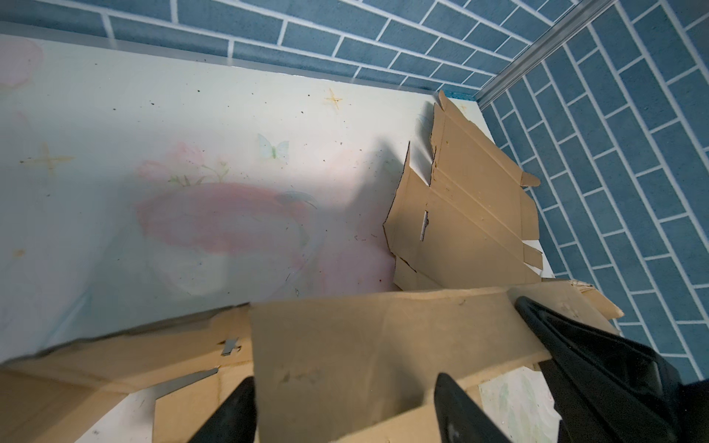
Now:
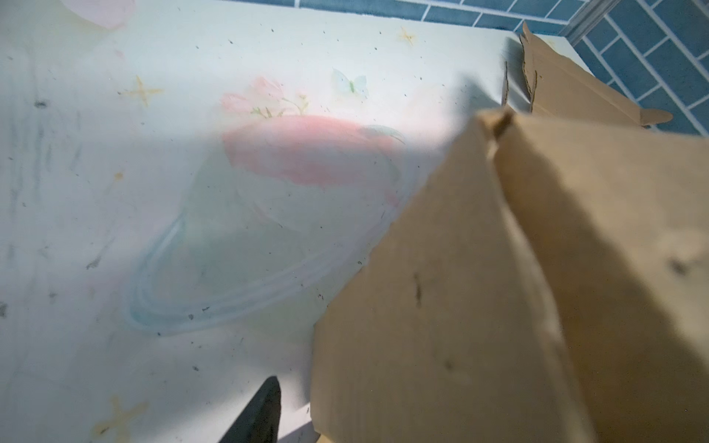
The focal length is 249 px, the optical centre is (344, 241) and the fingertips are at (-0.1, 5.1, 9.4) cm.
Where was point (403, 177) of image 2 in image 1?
[311, 240]
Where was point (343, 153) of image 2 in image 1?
[257, 220]
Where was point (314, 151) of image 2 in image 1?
[228, 219]
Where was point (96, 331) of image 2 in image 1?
out of view
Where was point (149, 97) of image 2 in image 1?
[56, 166]
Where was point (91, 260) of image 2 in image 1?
out of view
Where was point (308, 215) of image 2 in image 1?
[217, 282]
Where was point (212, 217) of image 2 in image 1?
[120, 289]
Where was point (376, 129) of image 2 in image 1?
[292, 195]
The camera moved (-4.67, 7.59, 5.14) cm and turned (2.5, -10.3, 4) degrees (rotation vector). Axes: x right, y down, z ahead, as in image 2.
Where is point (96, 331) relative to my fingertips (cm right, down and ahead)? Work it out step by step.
Same point in image 1: out of view, so can't triangulate
Estimated depth ≈ 14.5 cm
Right of the camera ≈ -14.5 cm
Down from the camera ≈ 4.8 cm
Offset = (right, down, depth) - fingertips = (-14.5, 4.8, 14.5) - (-0.1, 5.1, 9.4) = (-14.4, -0.3, 5.1) cm
Between the fingers? no
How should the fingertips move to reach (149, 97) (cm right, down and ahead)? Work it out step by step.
Same point in image 1: (56, 166)
Lens distortion: small
Without the rotation = (56, 166) rotated by (-2.5, 10.3, -4) degrees = (142, 204)
Disparity in y = 204 - 97 = 107 px
Pixels from centre = 204 - 241 = -37 px
Depth = (focal length * move down - pixels from centre * move ahead) / disparity = (249 * 7.59 - (-37) * 5.14) / 107 = (1889.91 - (-190.18)) / 107 = 2080.09 / 107 = 19.4 cm
Right of the camera ≈ -15.2 cm
Down from the camera ≈ -10.6 cm
Offset = (right, down, depth) - fingertips = (-15.2, -10.6, 19.4) - (-0.1, 5.1, 9.4) = (-15.1, -15.7, 10.0) cm
Between the fingers? no
